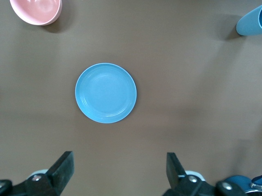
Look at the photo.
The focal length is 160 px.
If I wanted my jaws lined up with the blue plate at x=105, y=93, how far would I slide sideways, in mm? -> left by 74mm
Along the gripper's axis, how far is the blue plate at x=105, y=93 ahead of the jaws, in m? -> approximately 0.378m
